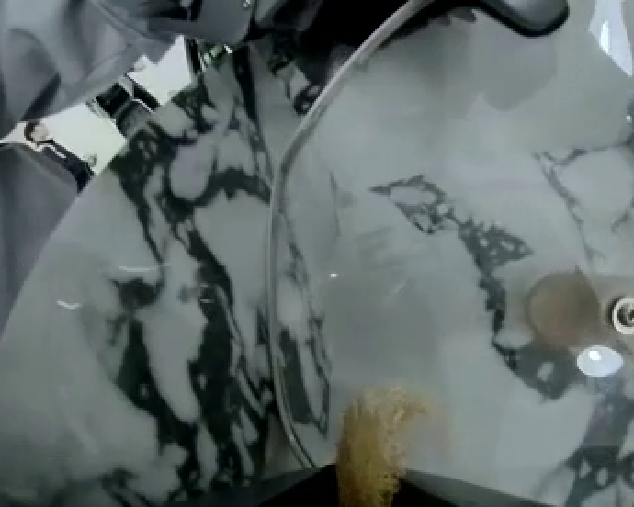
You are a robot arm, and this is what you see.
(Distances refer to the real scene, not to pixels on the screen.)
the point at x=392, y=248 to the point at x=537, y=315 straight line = 12 cm.
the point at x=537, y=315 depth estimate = 13 cm.
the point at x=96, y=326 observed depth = 7 cm.
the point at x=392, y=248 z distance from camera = 22 cm.
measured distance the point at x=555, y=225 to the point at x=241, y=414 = 23 cm.
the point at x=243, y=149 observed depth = 16 cm.
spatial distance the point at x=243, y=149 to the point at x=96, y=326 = 12 cm.
